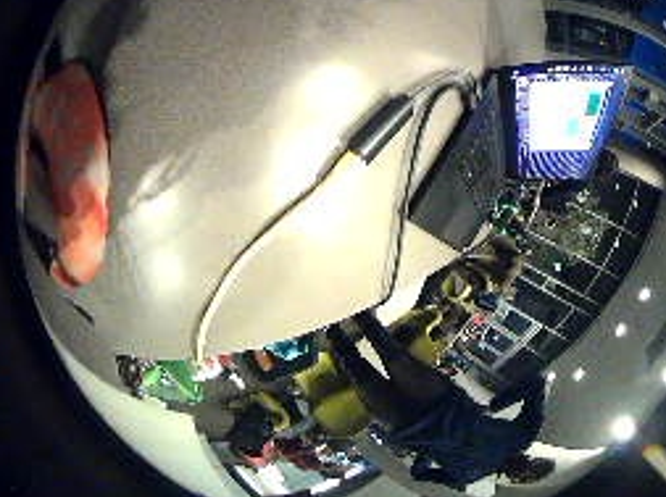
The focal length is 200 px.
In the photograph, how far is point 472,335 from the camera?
100.03 inches

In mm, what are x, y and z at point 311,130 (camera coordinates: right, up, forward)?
(-16, 74, 113)

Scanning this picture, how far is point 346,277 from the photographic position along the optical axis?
0.763 ft

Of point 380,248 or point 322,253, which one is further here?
point 380,248

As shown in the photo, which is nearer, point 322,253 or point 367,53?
point 367,53

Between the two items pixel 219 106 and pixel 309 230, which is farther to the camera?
pixel 309 230

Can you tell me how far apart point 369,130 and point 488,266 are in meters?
1.31

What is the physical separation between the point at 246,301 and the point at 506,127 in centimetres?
46.2

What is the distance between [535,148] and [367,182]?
391 mm

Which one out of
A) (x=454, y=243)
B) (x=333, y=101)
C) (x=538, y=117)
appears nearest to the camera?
(x=333, y=101)

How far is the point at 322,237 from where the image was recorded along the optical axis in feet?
0.58

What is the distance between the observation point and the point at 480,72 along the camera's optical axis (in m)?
0.14

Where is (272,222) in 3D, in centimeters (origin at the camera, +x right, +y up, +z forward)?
(-4.4, 1.7, 14.3)

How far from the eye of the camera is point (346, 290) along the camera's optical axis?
0.25 meters

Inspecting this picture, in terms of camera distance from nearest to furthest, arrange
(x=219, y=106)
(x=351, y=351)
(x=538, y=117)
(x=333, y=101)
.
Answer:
1. (x=219, y=106)
2. (x=333, y=101)
3. (x=538, y=117)
4. (x=351, y=351)

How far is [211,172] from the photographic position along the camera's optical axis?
0.10 metres

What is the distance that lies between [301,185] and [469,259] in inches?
53.75

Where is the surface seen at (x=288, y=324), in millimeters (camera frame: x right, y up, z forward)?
(-51, -88, 230)

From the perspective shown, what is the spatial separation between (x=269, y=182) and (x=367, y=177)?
8.3cm

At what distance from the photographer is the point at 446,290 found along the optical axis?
2.70 meters

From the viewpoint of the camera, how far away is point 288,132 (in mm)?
108

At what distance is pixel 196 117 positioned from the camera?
7.8cm

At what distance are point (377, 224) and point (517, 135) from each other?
33.5 cm
